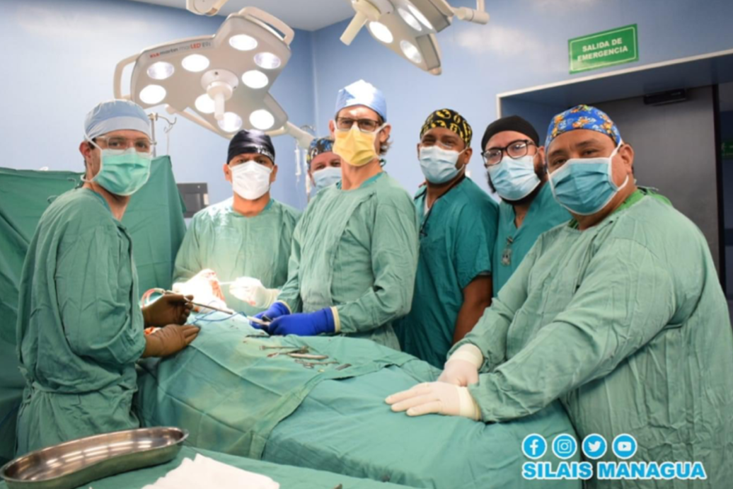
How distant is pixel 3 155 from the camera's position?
13.9 feet

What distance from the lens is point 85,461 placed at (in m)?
1.22

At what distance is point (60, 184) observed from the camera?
8.75 feet

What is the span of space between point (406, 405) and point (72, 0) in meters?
4.31

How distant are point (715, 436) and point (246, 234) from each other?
2.12 metres

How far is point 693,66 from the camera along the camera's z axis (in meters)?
3.49

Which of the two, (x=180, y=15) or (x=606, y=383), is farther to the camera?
(x=180, y=15)

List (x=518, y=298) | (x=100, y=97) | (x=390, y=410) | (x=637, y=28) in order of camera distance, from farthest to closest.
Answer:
(x=100, y=97), (x=637, y=28), (x=518, y=298), (x=390, y=410)

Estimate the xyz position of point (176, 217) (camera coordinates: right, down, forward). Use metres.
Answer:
(-0.95, -0.13, 3.18)

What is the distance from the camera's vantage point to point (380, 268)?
217 cm

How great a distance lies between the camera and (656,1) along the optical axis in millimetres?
3552

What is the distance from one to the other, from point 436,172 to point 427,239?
0.90 ft

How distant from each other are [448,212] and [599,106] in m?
2.33

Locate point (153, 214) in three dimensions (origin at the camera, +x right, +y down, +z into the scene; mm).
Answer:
(-1005, -140, 3026)

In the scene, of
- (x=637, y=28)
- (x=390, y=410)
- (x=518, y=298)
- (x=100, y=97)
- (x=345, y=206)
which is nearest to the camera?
(x=390, y=410)

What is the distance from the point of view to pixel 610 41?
3730mm

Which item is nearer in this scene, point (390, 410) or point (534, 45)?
point (390, 410)

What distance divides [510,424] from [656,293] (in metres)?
0.43

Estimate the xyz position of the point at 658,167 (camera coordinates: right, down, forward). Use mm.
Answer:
(1840, -486, 4064)

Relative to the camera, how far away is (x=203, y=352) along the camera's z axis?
187 centimetres

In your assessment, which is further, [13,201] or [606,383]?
[13,201]

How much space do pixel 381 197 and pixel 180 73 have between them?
2.88 ft

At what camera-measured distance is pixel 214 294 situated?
8.53ft
